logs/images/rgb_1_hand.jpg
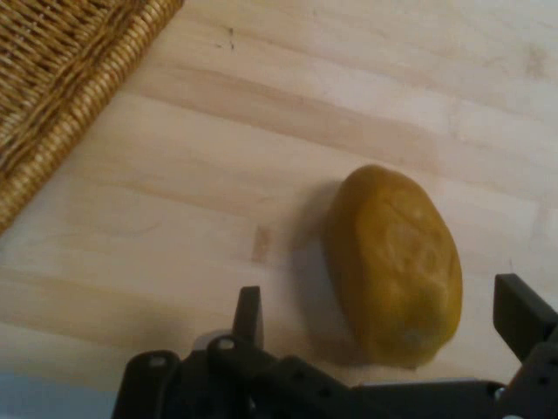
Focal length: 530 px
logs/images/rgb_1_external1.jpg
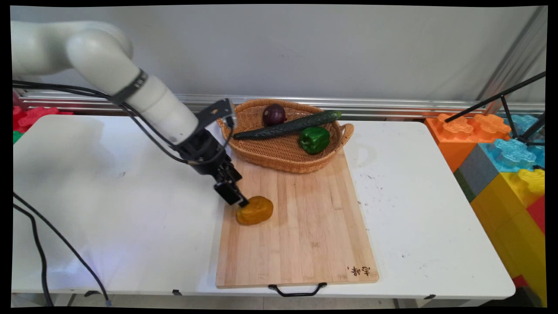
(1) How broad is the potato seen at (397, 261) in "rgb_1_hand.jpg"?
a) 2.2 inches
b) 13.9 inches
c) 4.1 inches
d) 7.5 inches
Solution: a) 2.2 inches
